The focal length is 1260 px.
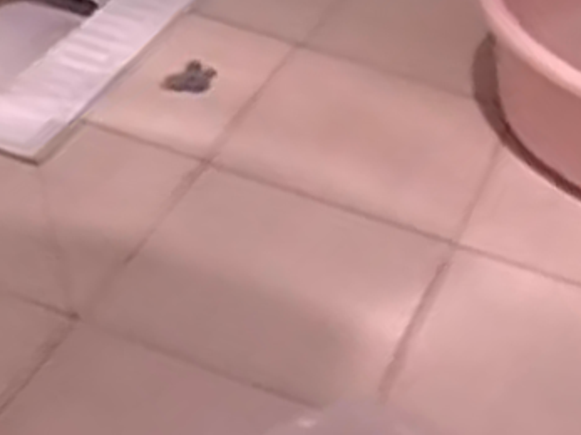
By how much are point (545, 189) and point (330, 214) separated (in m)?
0.269

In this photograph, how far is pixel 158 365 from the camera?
1.173 metres

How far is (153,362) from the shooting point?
3.846 ft

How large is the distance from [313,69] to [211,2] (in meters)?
0.281

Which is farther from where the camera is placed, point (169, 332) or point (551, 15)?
point (551, 15)

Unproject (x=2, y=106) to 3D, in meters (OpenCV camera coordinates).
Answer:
(-0.346, -0.134, 1.508)

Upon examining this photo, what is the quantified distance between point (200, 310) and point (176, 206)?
0.496ft

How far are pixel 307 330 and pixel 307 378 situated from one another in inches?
2.60

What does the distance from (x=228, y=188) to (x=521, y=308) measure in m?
0.350

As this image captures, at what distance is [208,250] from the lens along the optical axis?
1.282 meters

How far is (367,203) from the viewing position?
1.445 meters

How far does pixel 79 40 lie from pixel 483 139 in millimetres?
536

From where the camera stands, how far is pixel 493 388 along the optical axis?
1209 mm

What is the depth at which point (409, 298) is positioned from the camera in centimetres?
126.9

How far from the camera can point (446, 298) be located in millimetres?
1268

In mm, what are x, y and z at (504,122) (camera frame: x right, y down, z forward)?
(263, -116, 1540)

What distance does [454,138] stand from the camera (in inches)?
60.22

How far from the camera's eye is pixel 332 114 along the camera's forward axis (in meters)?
1.523

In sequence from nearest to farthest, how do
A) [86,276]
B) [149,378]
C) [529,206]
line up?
[149,378]
[86,276]
[529,206]

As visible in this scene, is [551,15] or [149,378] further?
[551,15]

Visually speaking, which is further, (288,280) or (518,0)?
(518,0)

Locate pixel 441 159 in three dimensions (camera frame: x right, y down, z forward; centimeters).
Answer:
(18.0, -6.9, 149.7)

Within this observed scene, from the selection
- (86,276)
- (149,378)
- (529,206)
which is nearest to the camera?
(149,378)
